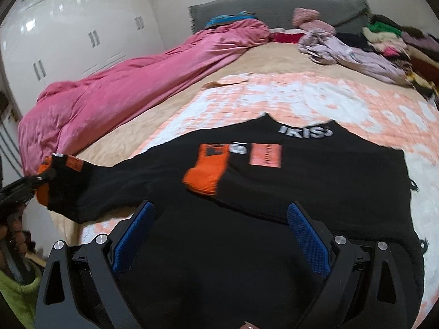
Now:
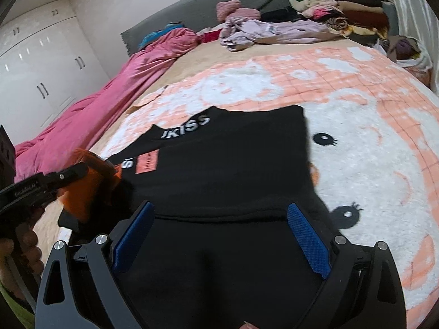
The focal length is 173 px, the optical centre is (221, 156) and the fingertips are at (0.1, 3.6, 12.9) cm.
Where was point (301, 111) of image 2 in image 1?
[403, 156]
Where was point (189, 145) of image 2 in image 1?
[315, 153]
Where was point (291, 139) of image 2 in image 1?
[399, 179]
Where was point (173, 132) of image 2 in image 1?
[295, 132]
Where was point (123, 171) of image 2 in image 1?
[232, 156]
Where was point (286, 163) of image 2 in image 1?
[398, 199]
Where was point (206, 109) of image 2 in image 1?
[329, 122]
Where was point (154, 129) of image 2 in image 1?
[267, 119]
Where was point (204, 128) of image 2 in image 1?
[327, 140]
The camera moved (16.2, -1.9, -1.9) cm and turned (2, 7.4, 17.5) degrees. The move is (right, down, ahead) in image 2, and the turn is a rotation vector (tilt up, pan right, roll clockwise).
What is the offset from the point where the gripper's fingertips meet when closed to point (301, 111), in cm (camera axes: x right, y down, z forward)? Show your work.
Same point in image 1: (403, 156)
Lens distortion: too large to triangulate
Estimated depth ≈ 22.6 cm
Right of the camera ≈ 11.6 cm
Down from the camera ≈ -6.6 cm
From the fingertips = (right, down, depth) - fingertips = (11.6, -6.6, 22.6) - (0.1, 3.6, 12.9) = (11.5, -10.2, 9.7) cm
If I closed now, would that point be between the fingertips? no
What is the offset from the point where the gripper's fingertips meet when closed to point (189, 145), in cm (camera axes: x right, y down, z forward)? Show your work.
Same point in image 1: (315, 153)
Lens distortion: too large to triangulate
Estimated depth ≈ 27.1 cm
Right of the camera = (x - centre x) · depth / focal length = (189 - 221) · 27.1 / 173 = -5.0 cm
Down from the camera = (y - centre y) · depth / focal length = (145 - 156) · 27.1 / 173 = -1.7 cm
From the fingertips = (right, down, depth) - fingertips = (-5.0, -1.7, 27.1) - (0.1, 3.6, 12.9) = (-5.1, -5.3, 14.2) cm
If I closed now, would that point be between the fingertips? no
